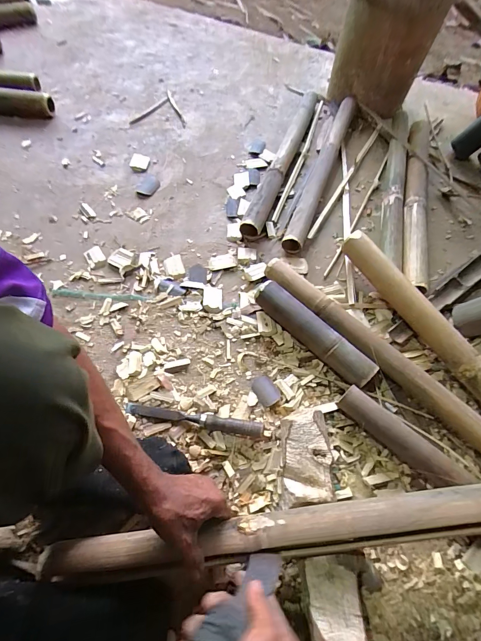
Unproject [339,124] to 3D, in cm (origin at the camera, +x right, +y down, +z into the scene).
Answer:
(28.5, -56.1, 93.8)

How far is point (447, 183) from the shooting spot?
0.89m

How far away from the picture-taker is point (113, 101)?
1011mm

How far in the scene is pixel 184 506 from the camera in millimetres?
397

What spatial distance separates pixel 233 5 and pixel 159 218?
1541mm

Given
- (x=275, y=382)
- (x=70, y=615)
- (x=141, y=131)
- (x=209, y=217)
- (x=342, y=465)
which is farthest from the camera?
(x=141, y=131)

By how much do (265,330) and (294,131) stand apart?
62.1 centimetres

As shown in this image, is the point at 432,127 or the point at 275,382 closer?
the point at 275,382

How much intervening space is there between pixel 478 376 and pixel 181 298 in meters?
0.57

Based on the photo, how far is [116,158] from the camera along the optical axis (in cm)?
89.0

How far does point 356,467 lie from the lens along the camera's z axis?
0.54 meters

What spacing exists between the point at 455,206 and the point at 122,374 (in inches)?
35.73

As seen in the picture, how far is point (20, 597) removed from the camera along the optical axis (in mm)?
389

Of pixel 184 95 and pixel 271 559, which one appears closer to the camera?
pixel 271 559

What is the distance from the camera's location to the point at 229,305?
27.00 inches

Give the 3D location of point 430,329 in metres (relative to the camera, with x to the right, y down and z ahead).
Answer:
(0.356, 0.018, 0.609)

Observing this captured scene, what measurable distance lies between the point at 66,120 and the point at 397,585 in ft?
4.24

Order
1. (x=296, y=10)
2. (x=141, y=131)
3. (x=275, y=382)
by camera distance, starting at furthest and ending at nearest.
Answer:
(x=296, y=10), (x=141, y=131), (x=275, y=382)

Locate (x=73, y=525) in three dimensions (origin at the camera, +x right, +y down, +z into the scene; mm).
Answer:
(-248, 306, 483)

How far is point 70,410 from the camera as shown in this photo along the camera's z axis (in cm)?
18.7

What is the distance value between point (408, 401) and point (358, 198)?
21.16 inches

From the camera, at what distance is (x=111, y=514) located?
1.607 feet

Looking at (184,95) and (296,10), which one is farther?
(296,10)
